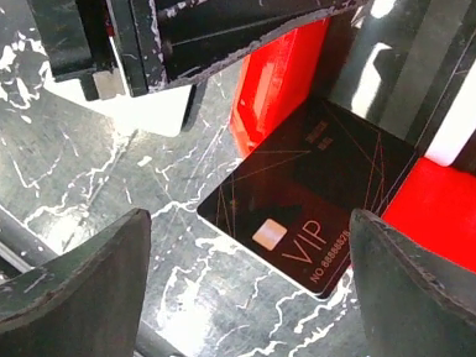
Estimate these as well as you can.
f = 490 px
Prompt: How far must I translate sideways so my jaws align with the dark card at <328, 164>?
Response: 1.2 inches right.

Prompt: Teleop check — nudging the hand 1 inch forward, would it still be short of the dark card at <328, 164>? Write 1 for yes and 0 for no.
Response: 1

